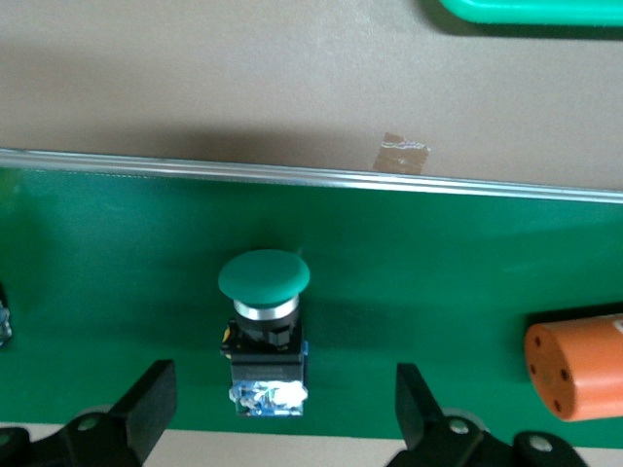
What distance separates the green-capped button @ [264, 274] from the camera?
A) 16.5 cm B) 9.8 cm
A) 16.5 cm
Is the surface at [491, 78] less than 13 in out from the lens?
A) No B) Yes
B) Yes
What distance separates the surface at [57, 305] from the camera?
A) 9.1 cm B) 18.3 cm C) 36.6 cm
B) 18.3 cm
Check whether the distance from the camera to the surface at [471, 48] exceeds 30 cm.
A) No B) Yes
A) No
